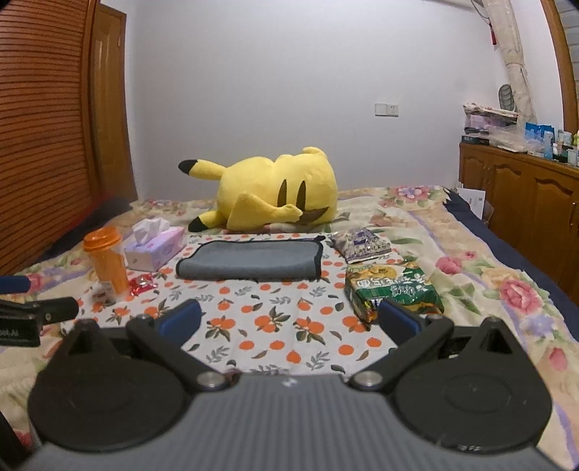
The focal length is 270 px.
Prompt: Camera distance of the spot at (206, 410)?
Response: 1.7 inches

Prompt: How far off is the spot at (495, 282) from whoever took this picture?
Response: 18.1 inches

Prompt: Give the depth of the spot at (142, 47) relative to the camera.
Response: 59.9 inches

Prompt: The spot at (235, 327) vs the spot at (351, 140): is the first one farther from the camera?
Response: no

